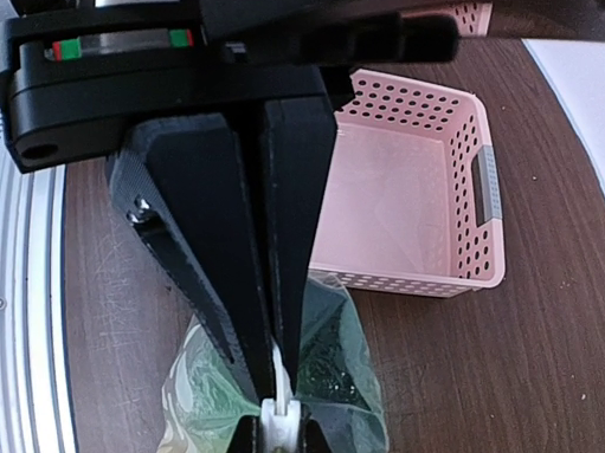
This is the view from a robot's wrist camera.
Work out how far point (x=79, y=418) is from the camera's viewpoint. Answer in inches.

about 12.0 inches

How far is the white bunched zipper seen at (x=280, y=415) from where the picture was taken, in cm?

about 8.7 centimetres

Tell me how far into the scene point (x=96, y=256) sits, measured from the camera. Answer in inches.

about 14.4 inches

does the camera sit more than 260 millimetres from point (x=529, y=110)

yes

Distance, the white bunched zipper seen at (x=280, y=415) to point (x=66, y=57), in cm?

about 9.0 centimetres

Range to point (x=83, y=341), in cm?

about 33.4 centimetres

